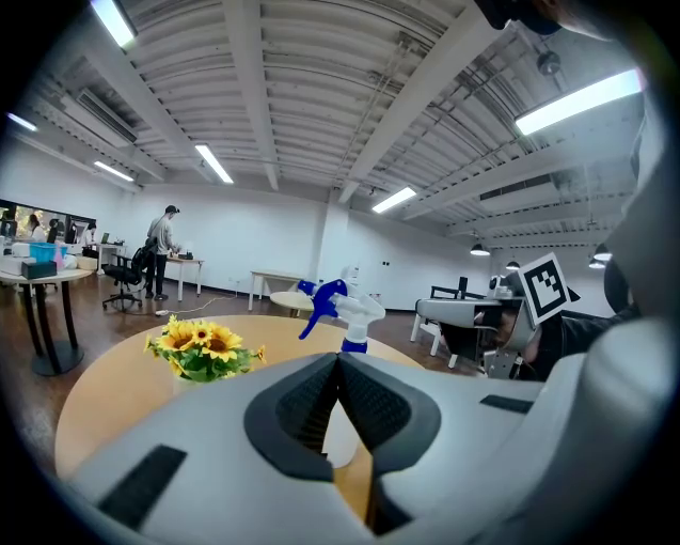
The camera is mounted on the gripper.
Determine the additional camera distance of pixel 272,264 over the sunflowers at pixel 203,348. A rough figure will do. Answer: I'd say 3.6 m.
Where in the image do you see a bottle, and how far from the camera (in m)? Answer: 350,314, 0.2 m
